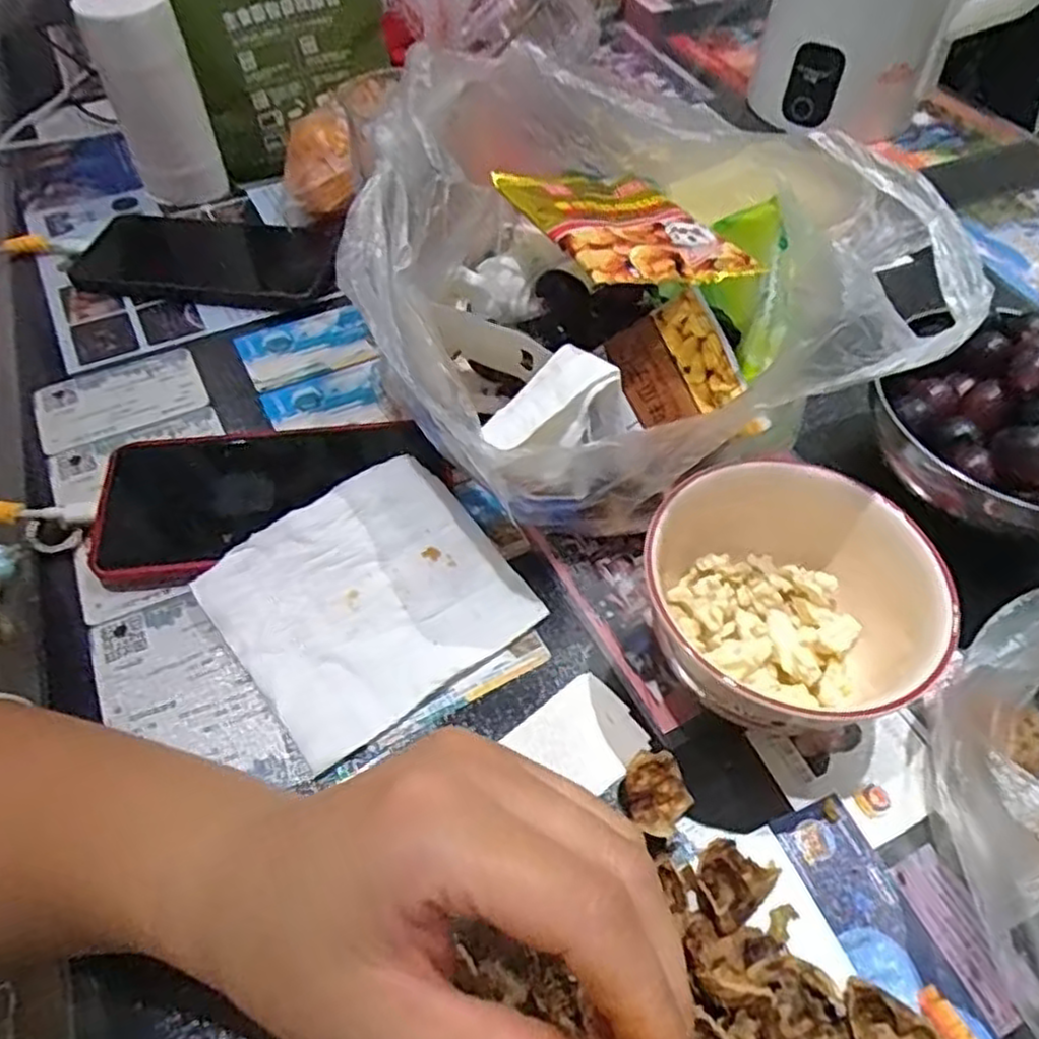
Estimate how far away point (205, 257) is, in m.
0.499
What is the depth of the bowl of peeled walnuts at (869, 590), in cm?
31.1
